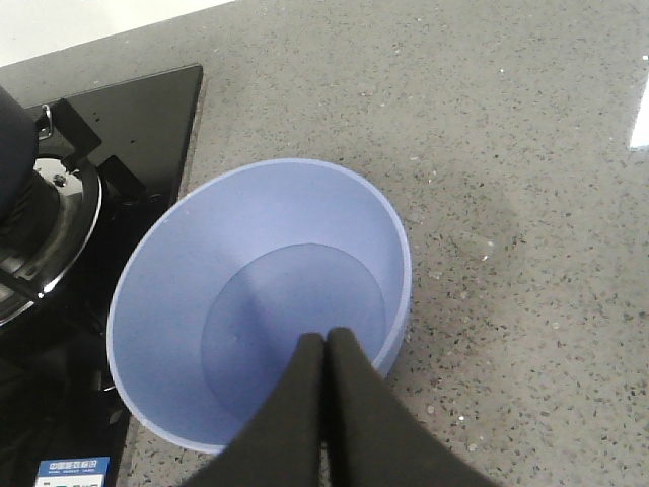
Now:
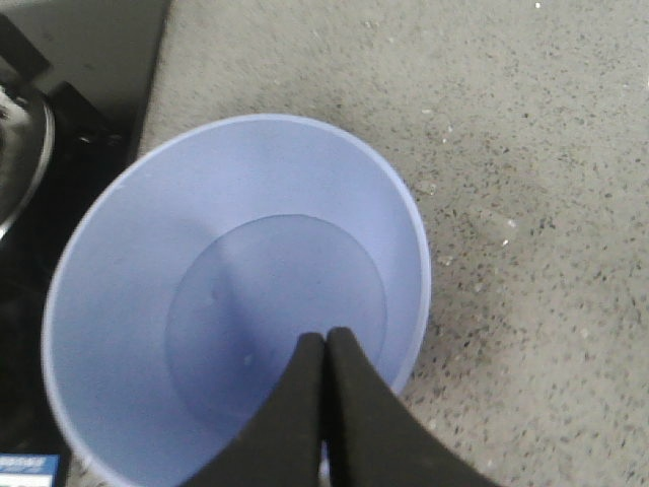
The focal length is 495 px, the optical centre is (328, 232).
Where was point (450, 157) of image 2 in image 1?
[435, 193]
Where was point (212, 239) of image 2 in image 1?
[238, 268]
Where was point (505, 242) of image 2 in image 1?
[485, 258]
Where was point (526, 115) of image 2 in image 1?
[496, 156]
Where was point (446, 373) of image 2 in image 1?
[440, 366]
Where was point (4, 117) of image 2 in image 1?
[63, 186]
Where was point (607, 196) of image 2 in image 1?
[568, 215]
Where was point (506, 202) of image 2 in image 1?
[483, 225]
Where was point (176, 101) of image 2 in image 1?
[207, 165]
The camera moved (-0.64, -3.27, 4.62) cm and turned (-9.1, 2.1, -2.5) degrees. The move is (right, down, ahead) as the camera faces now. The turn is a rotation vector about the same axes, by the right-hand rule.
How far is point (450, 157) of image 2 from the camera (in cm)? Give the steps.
Match in image 1: (435, 193)
Lens distortion: small
Without the rotation = (435, 193) rotated by (9.1, -2.1, 2.5) degrees = (422, 117)
Parallax in y = 117 - 157 = -40 px
Pixels from centre = 117 - 232 = -115 px
Depth = (focal length × move down - pixels from centre × move ahead) / parallax = (495 × (-3.27) - (-115) × 4.62) / (-40) = (-1618.65 - (-531.3)) / (-40) = -1087.35 / (-40) = 27.2 cm
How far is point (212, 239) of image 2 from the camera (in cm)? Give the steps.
Match in image 1: (238, 268)
Lens distortion: small
Without the rotation = (238, 268) rotated by (9.1, -2.1, 2.5) degrees = (219, 185)
Parallax in y = 185 - 239 = -54 px
Pixels from centre = 185 - 232 = -47 px
Depth = (focal length × move down - pixels from centre × move ahead) / parallax = (495 × (-3.27) - (-47) × 4.62) / (-54) = (-1618.65 - (-217.14)) / (-54) = -1401.51 / (-54) = 26.0 cm
